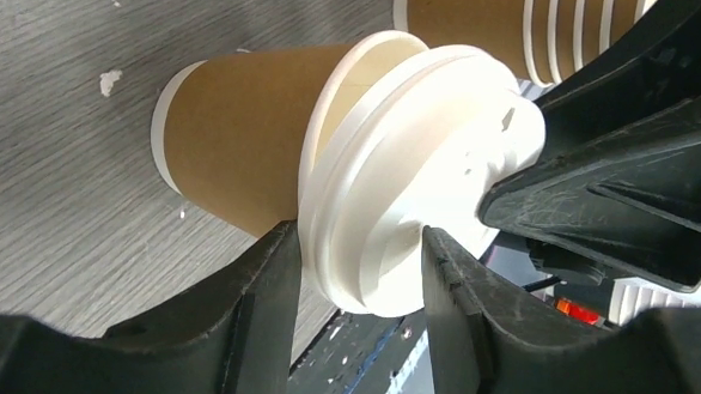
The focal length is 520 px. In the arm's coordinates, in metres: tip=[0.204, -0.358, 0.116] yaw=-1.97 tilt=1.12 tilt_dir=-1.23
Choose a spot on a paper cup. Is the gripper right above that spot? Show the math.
Paper cup: at (236, 103)
Spot straight below the gripper: (226, 204)
Error right in the picture ≈ -0.002 m
Error up in the picture ≈ 0.035 m
Picture right, in the arm's axes = (cos(yaw), sin(yaw)) = (cos(-1.97), sin(-1.97)) = (-0.389, -0.921)
Picture up, in the arm's axes = (-sin(yaw), cos(yaw)) = (0.921, -0.389)
Move = error right × picture right + error up × picture up = -0.002 × (-0.389, -0.921) + 0.035 × (0.921, -0.389) = (0.033, -0.012) m
New position = tip + move = (0.204, -0.358) + (0.033, -0.012) = (0.237, -0.370) m
Length of the move = √(0.033² + (-0.012)²) = 0.035 m
Lined up (within 0.02 m)? 0.035 ≥ 0.02, so no
